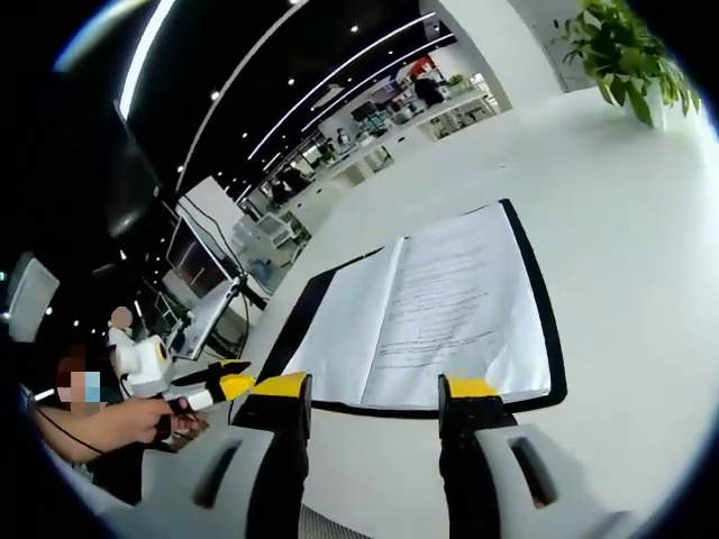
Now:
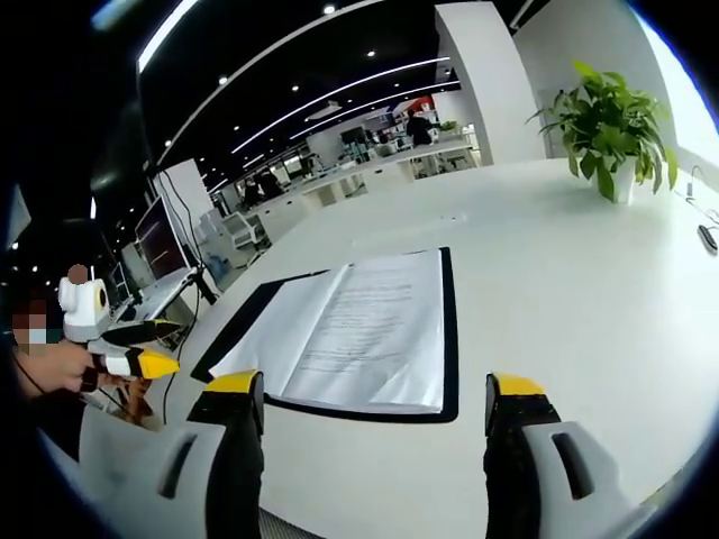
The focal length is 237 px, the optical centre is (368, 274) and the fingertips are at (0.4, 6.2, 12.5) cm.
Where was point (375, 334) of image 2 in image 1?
[458, 312]
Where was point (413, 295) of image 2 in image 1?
[489, 259]
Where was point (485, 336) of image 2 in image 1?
[579, 294]
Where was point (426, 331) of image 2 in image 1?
[516, 300]
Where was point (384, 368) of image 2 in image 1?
[480, 353]
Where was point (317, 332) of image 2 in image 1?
[388, 322]
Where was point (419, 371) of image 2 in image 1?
[521, 349]
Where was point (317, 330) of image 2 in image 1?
[388, 320]
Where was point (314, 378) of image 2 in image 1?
[397, 378]
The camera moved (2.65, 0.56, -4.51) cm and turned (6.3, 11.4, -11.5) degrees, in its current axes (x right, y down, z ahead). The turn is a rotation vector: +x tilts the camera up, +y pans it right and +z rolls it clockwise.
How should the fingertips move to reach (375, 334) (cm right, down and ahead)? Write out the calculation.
Match in image 1: (458, 312)
Lens distortion: too large to triangulate
Depth ~ 29.0 cm
Right of the camera = (x - centre x) * depth / focal length = (375 - 368) * 29.0 / 237 = 0.9 cm
Down from the camera = (y - centre y) * depth / focal length = (334 - 274) * 29.0 / 237 = 7.3 cm
From the fingertips = (right, down, depth) - fingertips = (0.9, 7.3, 29.0) - (0.4, 6.2, 12.5) = (0.5, 1.1, 16.5) cm
Between the fingers? no
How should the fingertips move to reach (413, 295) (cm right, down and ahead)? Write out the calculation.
Match in image 1: (489, 259)
Lens distortion: too large to triangulate
Depth ~ 33.1 cm
Right of the camera = (x - centre x) * depth / focal length = (413 - 368) * 33.1 / 237 = 6.3 cm
Down from the camera = (y - centre y) * depth / focal length = (295 - 274) * 33.1 / 237 = 2.9 cm
From the fingertips = (right, down, depth) - fingertips = (6.3, 2.9, 33.1) - (0.4, 6.2, 12.5) = (5.9, -3.3, 20.6) cm
Between the fingers? no
